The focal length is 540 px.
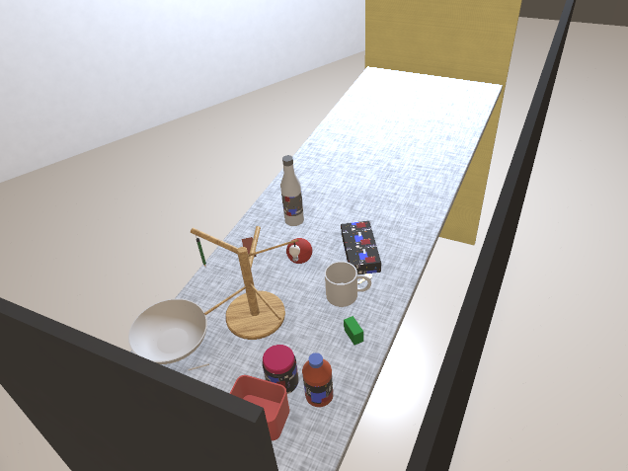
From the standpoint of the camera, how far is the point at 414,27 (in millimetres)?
2213

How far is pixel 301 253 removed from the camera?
148.5 centimetres

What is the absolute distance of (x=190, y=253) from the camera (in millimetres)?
2908

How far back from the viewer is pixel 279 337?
134.5cm

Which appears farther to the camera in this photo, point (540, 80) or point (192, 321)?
point (192, 321)

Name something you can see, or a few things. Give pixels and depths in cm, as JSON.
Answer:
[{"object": "bottle", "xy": [317, 380], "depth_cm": 113.2}, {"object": "box", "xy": [360, 247], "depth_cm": 150.8}, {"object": "mug", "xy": [341, 276], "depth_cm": 144.5}]

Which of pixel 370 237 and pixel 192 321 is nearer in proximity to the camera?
pixel 192 321

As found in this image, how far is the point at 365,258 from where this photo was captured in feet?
4.842

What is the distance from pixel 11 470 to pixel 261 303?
1.428m

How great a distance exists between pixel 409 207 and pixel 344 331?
51.6 cm

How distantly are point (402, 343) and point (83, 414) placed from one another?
1.709m

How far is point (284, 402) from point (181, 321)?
0.399 m

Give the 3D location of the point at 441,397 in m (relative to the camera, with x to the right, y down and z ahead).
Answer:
(0.161, 0.204, 0.681)

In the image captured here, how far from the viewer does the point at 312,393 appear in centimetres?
116.4

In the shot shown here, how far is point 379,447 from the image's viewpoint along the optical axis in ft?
6.738

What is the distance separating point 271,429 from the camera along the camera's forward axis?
111.3cm

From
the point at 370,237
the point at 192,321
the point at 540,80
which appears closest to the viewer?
the point at 540,80

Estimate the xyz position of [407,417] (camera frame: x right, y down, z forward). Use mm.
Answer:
(368, 718, 2139)
